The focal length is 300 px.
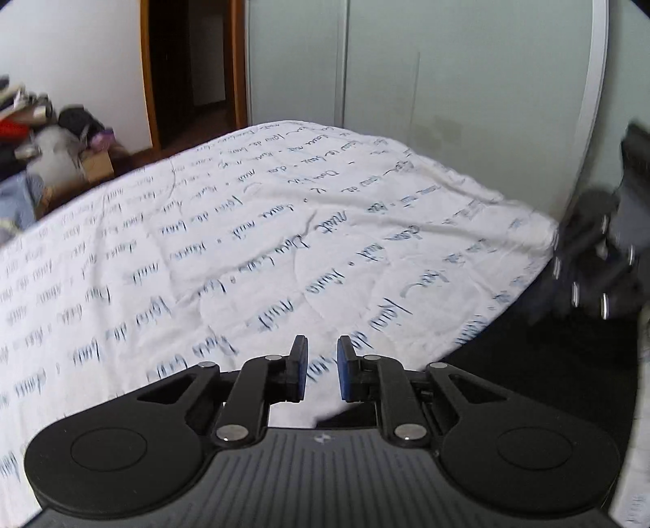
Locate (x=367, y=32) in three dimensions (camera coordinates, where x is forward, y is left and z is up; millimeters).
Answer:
(719, -136, 735)

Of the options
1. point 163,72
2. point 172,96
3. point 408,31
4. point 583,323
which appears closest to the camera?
point 583,323

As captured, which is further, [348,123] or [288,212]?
[348,123]

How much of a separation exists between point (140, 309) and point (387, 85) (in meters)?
0.870

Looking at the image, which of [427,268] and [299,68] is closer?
[427,268]

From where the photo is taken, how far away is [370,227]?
0.351 metres

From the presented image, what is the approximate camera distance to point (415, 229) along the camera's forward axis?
1.140 feet

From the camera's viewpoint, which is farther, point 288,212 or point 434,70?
point 434,70

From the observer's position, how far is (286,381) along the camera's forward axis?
95 millimetres

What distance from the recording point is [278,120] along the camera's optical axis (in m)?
1.319

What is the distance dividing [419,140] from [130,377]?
0.862 m

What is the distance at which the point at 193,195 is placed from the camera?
0.416 meters

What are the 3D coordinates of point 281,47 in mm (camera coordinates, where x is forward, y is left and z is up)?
(1062, 184, 975)

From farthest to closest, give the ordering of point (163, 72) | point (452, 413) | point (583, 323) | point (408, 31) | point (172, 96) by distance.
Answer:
point (172, 96), point (163, 72), point (408, 31), point (583, 323), point (452, 413)

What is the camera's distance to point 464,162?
0.705 m

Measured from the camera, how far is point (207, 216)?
37.3cm

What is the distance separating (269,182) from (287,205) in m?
0.079

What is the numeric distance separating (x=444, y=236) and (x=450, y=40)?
0.603m

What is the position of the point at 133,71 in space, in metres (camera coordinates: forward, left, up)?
(1.729, 1.551, 1.632)

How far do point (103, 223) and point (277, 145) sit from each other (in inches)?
13.73

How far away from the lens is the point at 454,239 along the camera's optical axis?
337 millimetres

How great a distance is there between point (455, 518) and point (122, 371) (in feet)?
0.822

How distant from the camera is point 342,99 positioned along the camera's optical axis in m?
0.940
